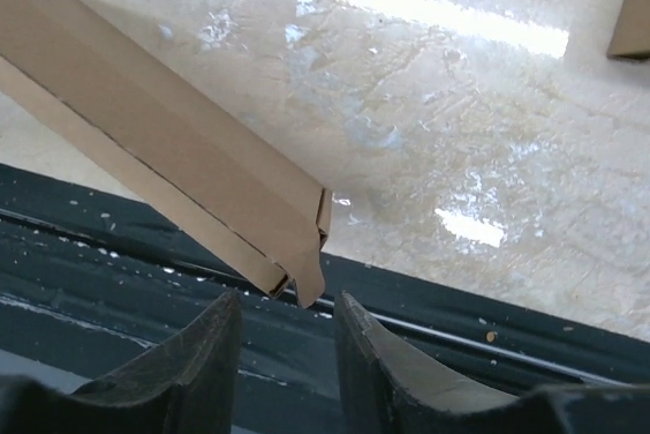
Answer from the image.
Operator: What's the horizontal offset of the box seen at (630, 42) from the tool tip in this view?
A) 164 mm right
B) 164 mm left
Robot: A
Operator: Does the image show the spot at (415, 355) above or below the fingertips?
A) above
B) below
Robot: B
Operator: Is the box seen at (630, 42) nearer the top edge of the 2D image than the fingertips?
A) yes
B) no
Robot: A
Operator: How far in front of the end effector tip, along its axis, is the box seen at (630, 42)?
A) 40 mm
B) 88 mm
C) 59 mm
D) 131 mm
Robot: D
